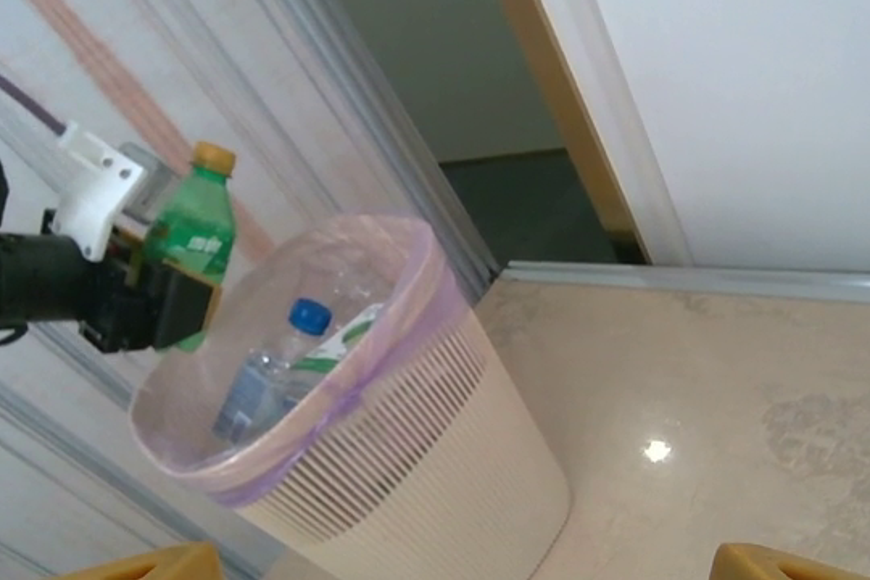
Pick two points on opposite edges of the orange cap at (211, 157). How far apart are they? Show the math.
True size ≈ 2.7 cm
Endpoints: (194, 152), (233, 165)
Size in pixels = sqrt((233 - 194)^2 + (165 - 152)^2) = 41 px
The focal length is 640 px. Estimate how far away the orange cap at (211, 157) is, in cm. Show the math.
Depth = focal length * true size / size in pixels = 640 * 2.7 / 41 = 42.1 cm
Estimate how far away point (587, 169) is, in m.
0.818
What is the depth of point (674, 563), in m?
0.510
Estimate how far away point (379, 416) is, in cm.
40.9
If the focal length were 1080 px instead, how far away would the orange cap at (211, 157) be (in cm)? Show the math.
Depth = focal length * true size / size in pixels = 1080 * 2.7 / 41 = 71.1 cm
